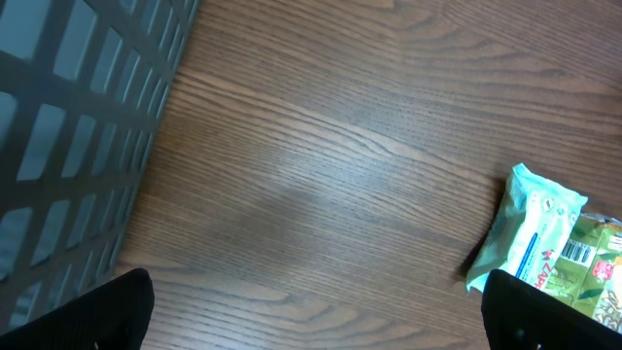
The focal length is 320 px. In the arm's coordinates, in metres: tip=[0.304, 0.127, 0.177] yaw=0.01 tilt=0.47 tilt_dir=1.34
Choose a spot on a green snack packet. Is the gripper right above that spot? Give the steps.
Green snack packet: pixel (584, 285)
Spot straight below the gripper: (285, 213)
Offset right in the image ~ 0.300 m
Offset up in the image ~ -0.074 m
Image right, in the arm's axes = (cos(yaw), sin(yaw)) = (cos(0.01), sin(0.01)) = (1.000, 0.010)
Image up, in the arm's axes = (-sin(yaw), cos(yaw)) = (-0.010, 1.000)
Move = offset right * image right + offset up * image up = 0.300 * (1.000, 0.010) + (-0.074) * (-0.010, 1.000) = (0.301, -0.071) m
Goal = tip + move = (0.304, 0.127) + (0.301, -0.071) = (0.605, 0.056) m
Length of the move = sqrt(0.301**2 + (-0.071)**2) = 0.309 m
Lined up (within 0.02 m)? 0.309 >= 0.02, so no
